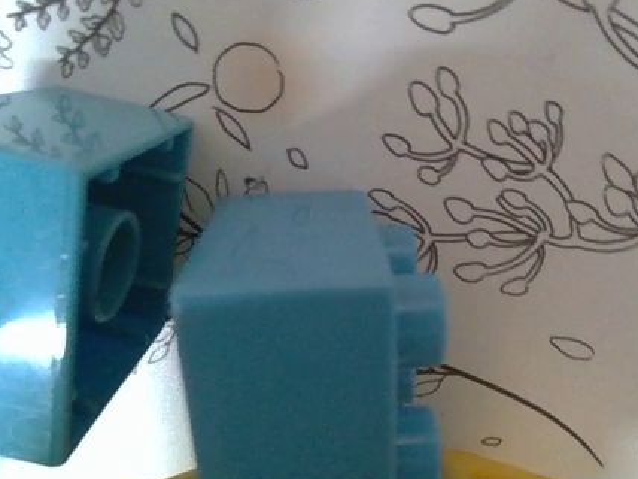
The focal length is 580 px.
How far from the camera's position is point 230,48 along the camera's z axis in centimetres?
7.4

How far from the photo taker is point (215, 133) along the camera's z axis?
7.8cm

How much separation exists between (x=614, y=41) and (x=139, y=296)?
0.221ft

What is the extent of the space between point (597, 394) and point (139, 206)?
7.1 centimetres

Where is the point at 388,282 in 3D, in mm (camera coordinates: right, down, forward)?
(6, 4, 51)

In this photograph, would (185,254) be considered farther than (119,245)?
Yes

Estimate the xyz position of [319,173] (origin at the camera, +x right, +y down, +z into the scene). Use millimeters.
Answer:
(0, -9, 78)

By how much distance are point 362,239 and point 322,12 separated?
0.098ft

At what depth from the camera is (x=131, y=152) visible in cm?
5.8

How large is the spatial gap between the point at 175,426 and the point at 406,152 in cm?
5.7

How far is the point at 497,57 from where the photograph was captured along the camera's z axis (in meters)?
0.07

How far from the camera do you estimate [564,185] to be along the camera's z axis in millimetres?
76

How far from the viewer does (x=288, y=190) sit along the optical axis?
79 millimetres

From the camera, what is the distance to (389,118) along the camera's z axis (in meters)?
0.07

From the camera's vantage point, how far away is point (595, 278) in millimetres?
79

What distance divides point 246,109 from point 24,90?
3.0cm

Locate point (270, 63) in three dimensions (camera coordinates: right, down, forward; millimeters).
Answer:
(-6, -22, 74)

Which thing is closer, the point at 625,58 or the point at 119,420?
the point at 625,58

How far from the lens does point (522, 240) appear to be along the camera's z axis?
0.08m

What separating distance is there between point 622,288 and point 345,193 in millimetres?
41
